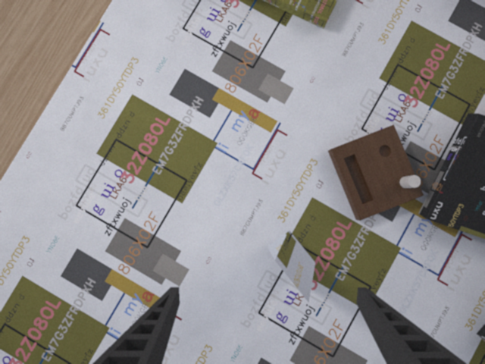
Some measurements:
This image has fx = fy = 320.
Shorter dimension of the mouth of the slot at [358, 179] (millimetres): 12 mm
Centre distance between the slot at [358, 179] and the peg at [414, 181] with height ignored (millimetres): 49 mm
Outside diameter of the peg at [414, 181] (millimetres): 12 mm
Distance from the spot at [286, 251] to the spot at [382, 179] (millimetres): 127 mm
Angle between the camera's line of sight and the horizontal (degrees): 87 degrees
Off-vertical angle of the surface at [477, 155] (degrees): 74 degrees
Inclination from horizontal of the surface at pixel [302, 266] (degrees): 69 degrees
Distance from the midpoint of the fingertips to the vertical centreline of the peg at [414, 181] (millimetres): 168 mm
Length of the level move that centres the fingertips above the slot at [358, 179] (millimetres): 126 mm
